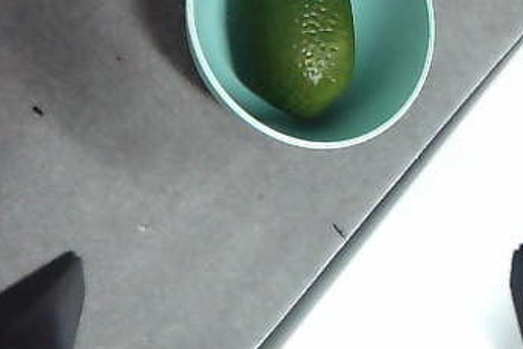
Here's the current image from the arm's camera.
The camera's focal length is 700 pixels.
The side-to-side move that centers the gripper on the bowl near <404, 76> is 2 inches to the right.
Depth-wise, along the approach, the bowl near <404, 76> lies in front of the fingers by 8 inches.
